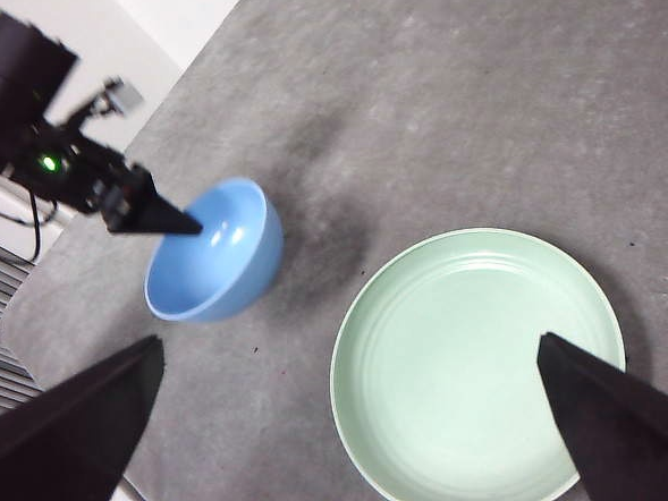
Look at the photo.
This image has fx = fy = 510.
Forward distance along the gripper's pointing direction, fingertips to the blue bowl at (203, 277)?

about 34.0 centimeters

To reach the green plate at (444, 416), how far do I go left or right, up or down, forward or back?

right: 6.3 centimeters; down: 17.3 centimeters; forward: 17.3 centimeters

Must the jaws be moved left so they line up with the blue bowl? (yes/no)

yes

